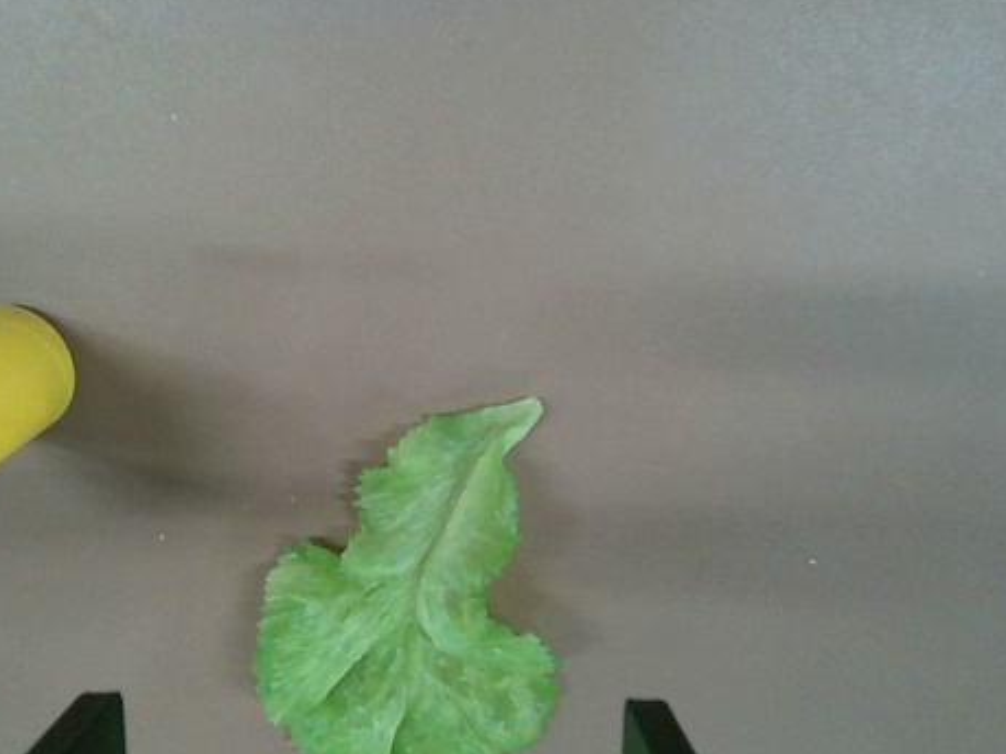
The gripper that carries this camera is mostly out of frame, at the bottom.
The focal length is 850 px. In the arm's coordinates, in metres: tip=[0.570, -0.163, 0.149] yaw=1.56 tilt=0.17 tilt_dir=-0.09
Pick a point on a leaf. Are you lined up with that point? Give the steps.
Leaf: pixel (391, 673)
Going straight down, the gripper lands at: (407, 466)
Error right in the picture: about -0.008 m
Error up in the picture: about -0.086 m
Picture right, in the arm's axes = (cos(yaw), sin(yaw)) = (cos(1.56), sin(1.56)) = (0.011, 1.000)
Picture up, in the arm's axes = (-sin(yaw), cos(yaw)) = (-1.000, 0.011)
Move = error right * picture right + error up * picture up = -0.008 * (0.011, 1.000) + (-0.086) * (-1.000, 0.011) = (0.086, -0.009) m
Target = tip + move = (0.570, -0.163) + (0.086, -0.009) = (0.656, -0.172) m
Distance to move = sqrt(0.086^2 + (-0.009)^2) = 0.086 m
Lined up (within 0.02 m)? 0.086 >= 0.02, so no
